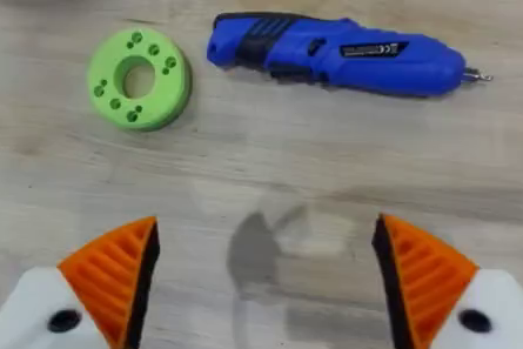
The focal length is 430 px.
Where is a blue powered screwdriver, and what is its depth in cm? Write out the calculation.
Position in the image: (307, 48)
Edge pixels: (211, 34), (480, 72)
Apparent size = √((480 − 211)² + (72 − 34)²) = 272 px
Real size ≈ 22.2 cm
Depth = focal length × real size ÷ apparent size = 430 × 22.2 ÷ 272 = 35.1 cm
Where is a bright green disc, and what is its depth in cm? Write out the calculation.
Position in the image: (142, 113)
Edge pixels: (102, 44), (175, 117)
Apparent size = √((175 − 102)² + (117 − 44)²) = 103 px
Real size ≈ 9.1 cm
Depth = focal length × real size ÷ apparent size = 430 × 9.1 ÷ 103 = 38.0 cm
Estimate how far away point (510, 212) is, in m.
0.352
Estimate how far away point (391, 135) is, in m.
0.365
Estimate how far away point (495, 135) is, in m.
0.355
